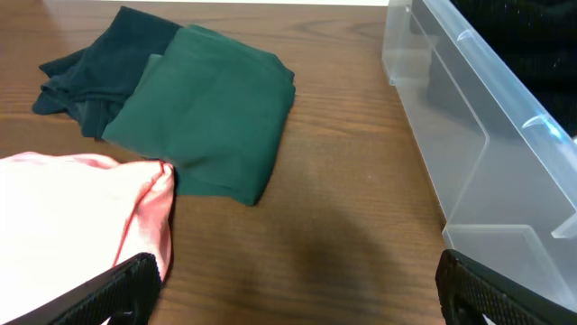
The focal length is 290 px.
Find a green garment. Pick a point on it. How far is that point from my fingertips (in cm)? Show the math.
Where the fingertips would meet: at (287, 267), depth ≈ 9.5 cm
Green garment: at (201, 118), depth ≈ 23.8 cm
Ahead = object depth − fingertip depth = 23.8 − 9.5 = 14.3 cm
Right of the fingertips ≈ -7.2 cm
Down from the fingertips ≈ -7.0 cm
Distance = √(ahead² + right² + down²) = √(14.3² + (-7.2)² + (-7.0)²) = 17.5 cm
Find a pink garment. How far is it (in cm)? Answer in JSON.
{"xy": [85, 204], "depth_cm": 20.0}
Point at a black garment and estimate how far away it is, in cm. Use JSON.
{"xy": [88, 87], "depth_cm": 32.1}
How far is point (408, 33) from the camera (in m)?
0.27
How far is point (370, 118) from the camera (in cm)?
32.8
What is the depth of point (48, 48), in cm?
44.3
